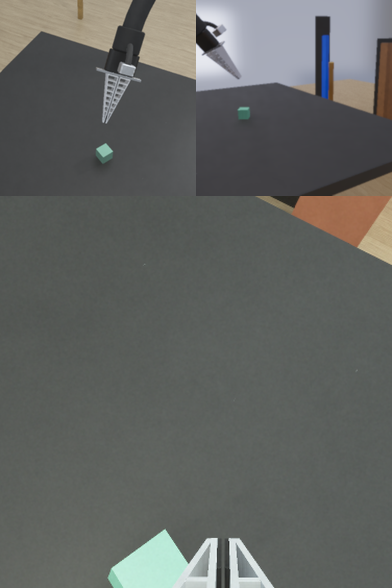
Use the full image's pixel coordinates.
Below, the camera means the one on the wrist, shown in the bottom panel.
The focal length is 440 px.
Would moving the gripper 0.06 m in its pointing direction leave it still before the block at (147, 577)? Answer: yes
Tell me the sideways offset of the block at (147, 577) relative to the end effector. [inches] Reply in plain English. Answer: Lining my fingers up with the block at (147, 577) takes a sideways move of 1.5 in to the left.
